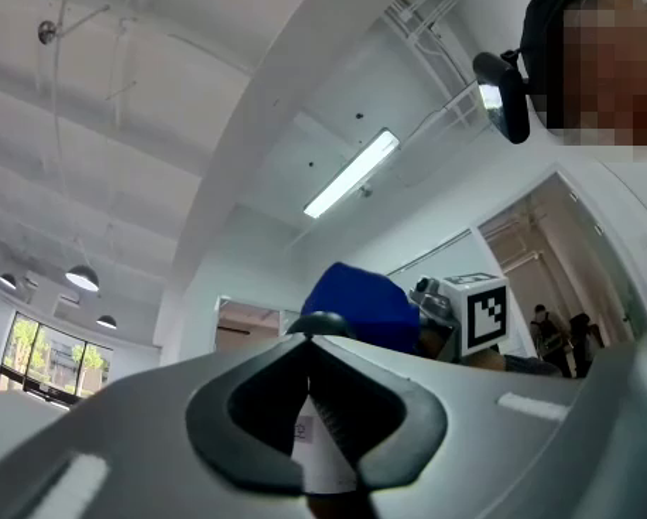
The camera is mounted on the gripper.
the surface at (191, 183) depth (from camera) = 2.38 m.
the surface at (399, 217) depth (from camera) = 2.55 m.
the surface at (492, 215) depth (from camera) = 1.63 m.
